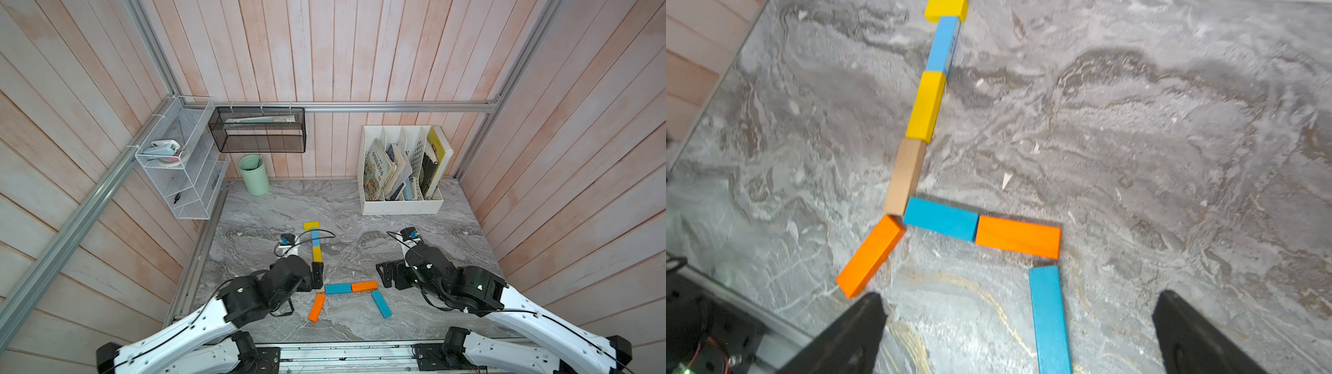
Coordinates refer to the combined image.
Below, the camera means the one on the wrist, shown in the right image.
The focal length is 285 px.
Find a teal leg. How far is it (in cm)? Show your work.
Location: (1049, 323)
Opposite edges: (1034, 326), (1065, 323)
Span in pixels = √((1065 - 1034)² + (326 - 323)²) = 31 px
True span ≈ 3.0 cm
Depth = focal length · true span / span in pixels = 285 · 3.0 / 31 = 27.6 cm
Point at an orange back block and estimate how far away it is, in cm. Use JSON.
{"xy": [1018, 236], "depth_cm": 30.3}
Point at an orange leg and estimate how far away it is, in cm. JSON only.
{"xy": [870, 256], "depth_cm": 33.3}
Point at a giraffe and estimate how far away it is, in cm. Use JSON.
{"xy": [905, 178], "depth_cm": 35.2}
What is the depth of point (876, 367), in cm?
30.6
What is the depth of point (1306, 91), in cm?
29.6
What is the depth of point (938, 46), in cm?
40.7
